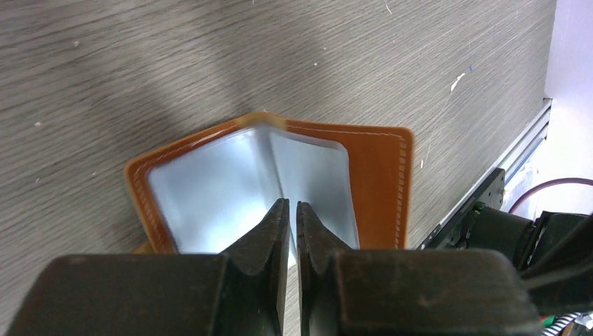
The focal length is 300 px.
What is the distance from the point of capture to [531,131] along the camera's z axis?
490 mm

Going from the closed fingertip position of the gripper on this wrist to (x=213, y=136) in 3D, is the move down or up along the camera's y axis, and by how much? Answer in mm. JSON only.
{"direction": "up", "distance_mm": 34}

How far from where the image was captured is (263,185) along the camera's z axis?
175mm

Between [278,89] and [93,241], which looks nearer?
[93,241]

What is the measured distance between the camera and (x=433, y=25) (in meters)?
0.248

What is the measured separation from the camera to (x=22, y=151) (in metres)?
0.108

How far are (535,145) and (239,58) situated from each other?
0.572 m

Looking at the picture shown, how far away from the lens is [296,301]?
0.229 meters

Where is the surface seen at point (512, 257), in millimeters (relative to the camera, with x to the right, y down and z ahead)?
(238, 97, 329)

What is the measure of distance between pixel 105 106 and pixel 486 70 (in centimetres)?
36.6

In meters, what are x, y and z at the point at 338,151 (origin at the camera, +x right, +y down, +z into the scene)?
(0.018, -0.008, 0.132)

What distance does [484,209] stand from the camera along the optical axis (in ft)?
1.218

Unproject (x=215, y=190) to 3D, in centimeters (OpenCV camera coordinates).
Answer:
(-4.2, 1.1, 15.8)

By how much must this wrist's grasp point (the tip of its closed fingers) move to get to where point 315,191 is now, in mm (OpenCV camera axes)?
(12, -7, 4)

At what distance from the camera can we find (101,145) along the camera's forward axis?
123mm

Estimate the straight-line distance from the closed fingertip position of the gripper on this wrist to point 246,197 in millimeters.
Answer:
33

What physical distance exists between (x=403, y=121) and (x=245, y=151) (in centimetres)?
15.1

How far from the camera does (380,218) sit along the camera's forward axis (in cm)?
12.8

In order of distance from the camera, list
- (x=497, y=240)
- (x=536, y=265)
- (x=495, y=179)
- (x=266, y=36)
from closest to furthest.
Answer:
(x=536, y=265)
(x=266, y=36)
(x=497, y=240)
(x=495, y=179)

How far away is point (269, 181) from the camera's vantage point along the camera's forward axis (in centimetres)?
17.6

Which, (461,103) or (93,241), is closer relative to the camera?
(93,241)

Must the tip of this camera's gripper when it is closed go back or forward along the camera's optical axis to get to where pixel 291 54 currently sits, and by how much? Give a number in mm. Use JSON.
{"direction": "forward", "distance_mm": 20}

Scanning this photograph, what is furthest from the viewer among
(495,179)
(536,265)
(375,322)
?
(495,179)

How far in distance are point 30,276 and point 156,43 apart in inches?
4.19

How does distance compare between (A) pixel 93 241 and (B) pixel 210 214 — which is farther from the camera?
(B) pixel 210 214

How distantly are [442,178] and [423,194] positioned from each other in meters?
0.036
